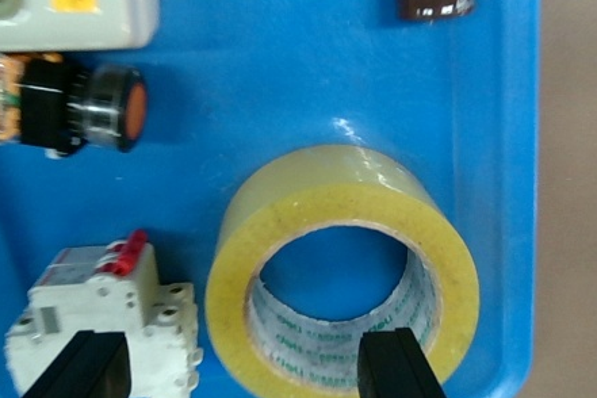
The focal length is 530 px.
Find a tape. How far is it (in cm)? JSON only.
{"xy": [295, 360], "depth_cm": 23.0}
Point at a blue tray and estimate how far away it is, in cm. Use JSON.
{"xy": [280, 52], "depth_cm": 22.0}
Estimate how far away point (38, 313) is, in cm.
21.8
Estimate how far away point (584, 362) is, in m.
0.276
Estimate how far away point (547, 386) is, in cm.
28.2
